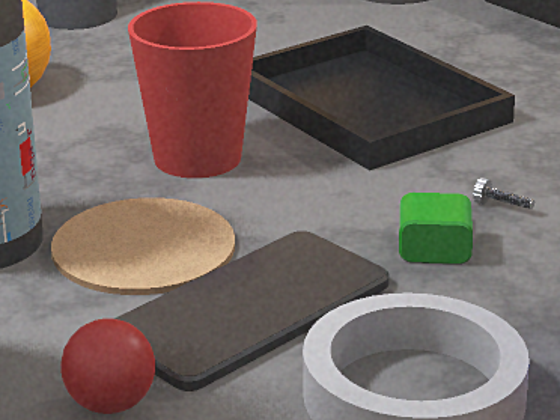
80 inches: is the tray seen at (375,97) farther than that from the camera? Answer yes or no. no
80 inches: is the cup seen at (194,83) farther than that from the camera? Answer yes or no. no
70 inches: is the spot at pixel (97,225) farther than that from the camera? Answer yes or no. no
